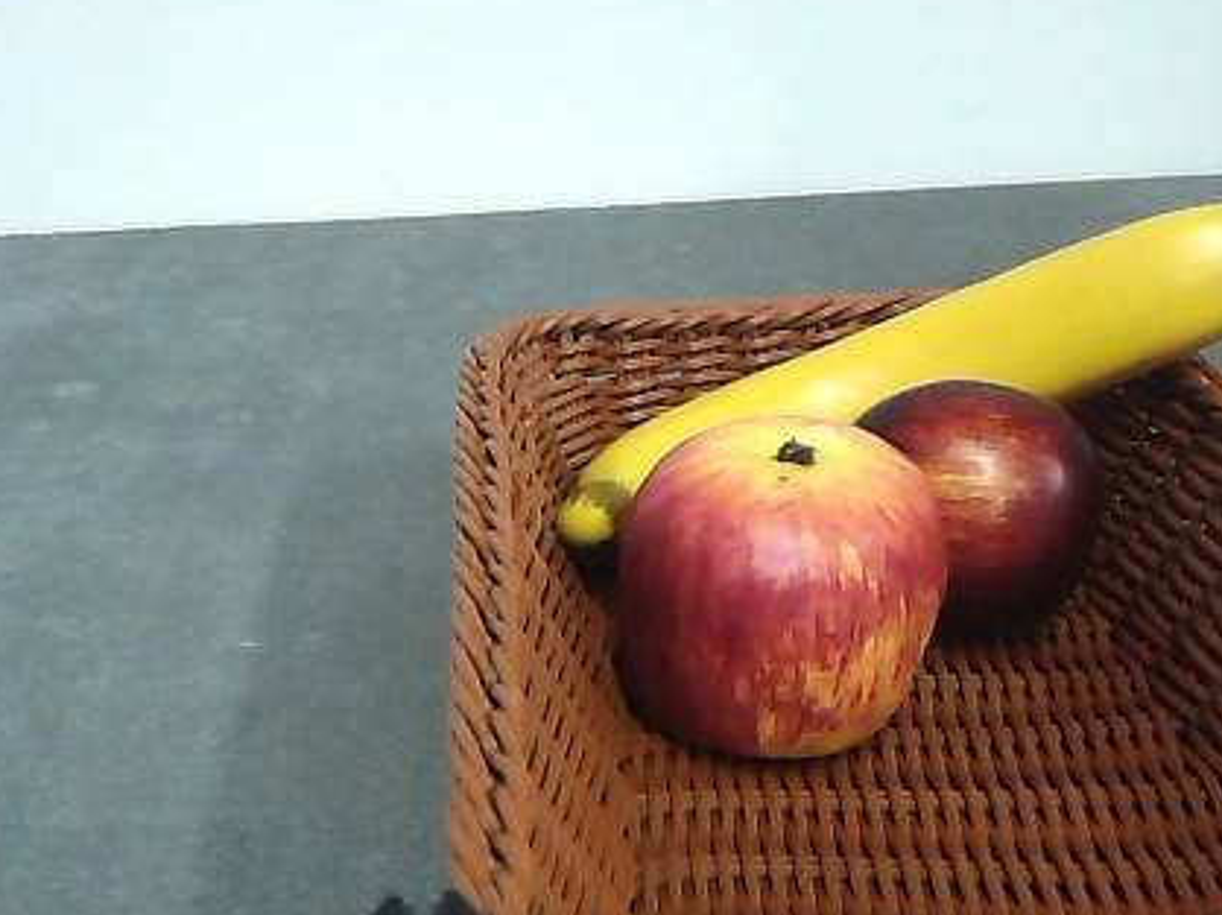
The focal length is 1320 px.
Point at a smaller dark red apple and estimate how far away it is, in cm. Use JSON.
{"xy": [1010, 466], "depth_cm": 30.5}
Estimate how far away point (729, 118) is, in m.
0.683
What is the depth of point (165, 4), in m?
0.649
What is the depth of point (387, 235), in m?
0.682
